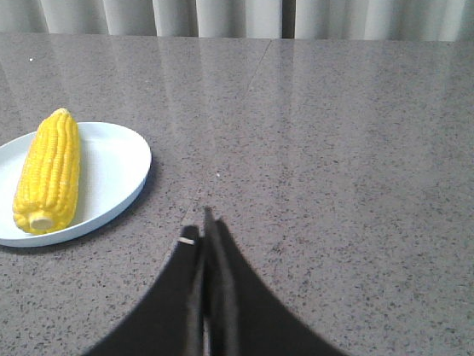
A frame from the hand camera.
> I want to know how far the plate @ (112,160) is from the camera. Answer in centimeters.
45.2 centimeters
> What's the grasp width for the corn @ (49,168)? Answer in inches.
2.0 inches
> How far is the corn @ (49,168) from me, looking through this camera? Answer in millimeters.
374 millimeters
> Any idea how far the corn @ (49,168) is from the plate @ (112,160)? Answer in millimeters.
87 millimeters
